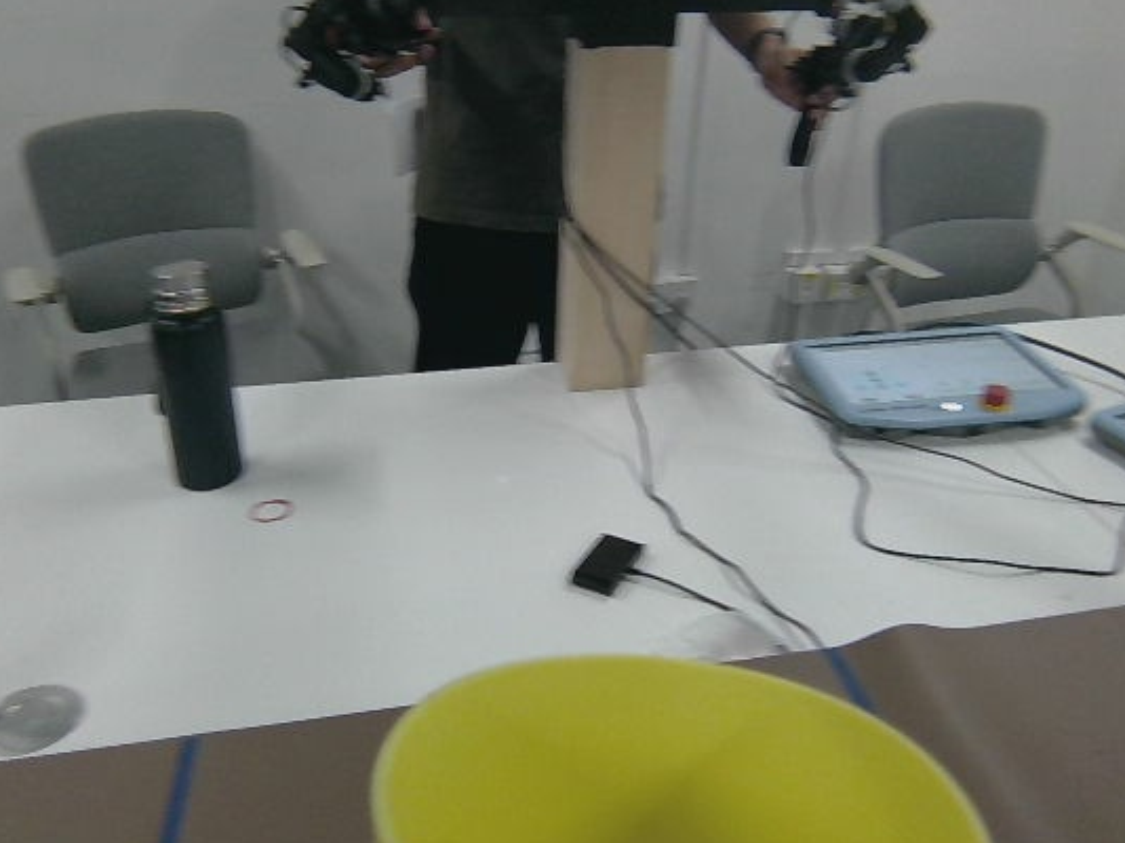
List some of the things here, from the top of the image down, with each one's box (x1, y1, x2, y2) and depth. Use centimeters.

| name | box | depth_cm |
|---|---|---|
| black thermos bottle | [152, 261, 242, 491] | 93.1 |
| blue tablet device | [788, 327, 1085, 432] | 116.3 |
| small black box | [571, 535, 643, 596] | 88.4 |

